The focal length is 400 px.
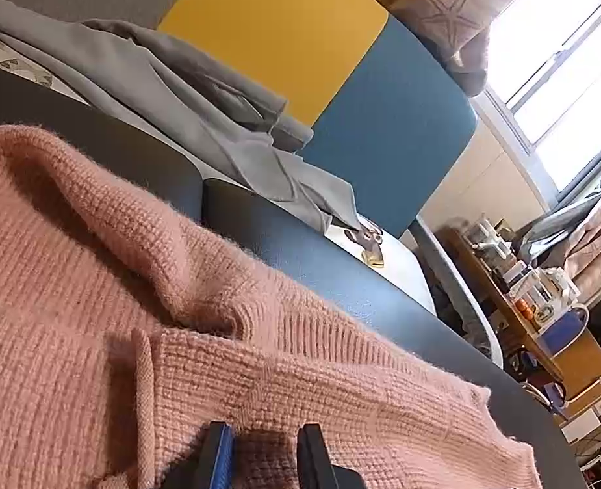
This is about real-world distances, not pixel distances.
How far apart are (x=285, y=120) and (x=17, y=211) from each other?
701 mm

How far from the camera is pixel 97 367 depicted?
10.8 centimetres

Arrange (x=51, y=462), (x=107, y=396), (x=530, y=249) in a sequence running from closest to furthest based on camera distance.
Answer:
1. (x=51, y=462)
2. (x=107, y=396)
3. (x=530, y=249)

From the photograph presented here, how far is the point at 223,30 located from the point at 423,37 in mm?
494

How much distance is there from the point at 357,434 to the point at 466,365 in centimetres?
34.6

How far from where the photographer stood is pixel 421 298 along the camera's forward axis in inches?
31.16

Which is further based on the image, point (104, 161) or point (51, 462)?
point (104, 161)

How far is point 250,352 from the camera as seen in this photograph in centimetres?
12.4

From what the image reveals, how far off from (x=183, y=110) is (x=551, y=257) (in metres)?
1.531

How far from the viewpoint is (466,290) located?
2.737 ft

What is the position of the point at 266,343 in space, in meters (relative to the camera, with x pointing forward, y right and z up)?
(0.147, -0.013, -0.037)

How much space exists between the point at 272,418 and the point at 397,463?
69 mm

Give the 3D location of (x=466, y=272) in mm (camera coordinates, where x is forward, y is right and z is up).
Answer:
(1356, 600, -78)

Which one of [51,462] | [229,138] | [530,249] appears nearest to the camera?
[51,462]

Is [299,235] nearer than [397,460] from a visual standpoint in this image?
No

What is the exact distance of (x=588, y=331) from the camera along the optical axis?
1806mm

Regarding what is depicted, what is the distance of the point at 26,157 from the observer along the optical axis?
14.0 cm

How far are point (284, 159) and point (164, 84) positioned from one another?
10.35 inches

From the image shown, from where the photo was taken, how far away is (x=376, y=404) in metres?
0.157

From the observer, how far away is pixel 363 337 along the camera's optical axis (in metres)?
0.199

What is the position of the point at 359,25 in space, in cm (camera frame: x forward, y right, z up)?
(79.8, 13.9, 49.8)

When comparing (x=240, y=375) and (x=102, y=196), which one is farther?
(x=102, y=196)

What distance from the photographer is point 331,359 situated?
17.4 centimetres
